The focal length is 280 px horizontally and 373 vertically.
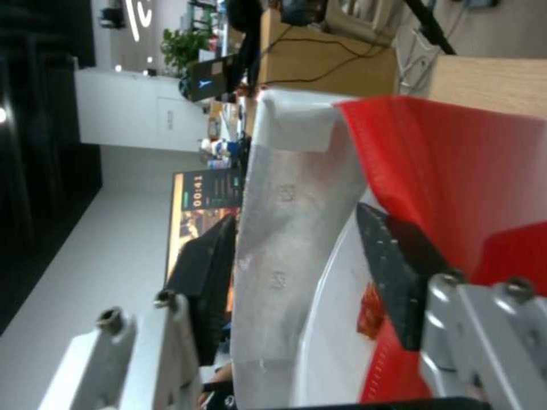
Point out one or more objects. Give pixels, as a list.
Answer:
- container [327, 347]

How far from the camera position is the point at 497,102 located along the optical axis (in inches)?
14.67

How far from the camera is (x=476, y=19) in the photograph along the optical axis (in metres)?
1.131

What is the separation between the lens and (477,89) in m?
0.400

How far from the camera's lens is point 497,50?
1.043 meters

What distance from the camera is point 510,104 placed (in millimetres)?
359

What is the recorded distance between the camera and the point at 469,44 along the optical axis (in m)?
1.151

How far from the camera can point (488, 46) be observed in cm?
107.5
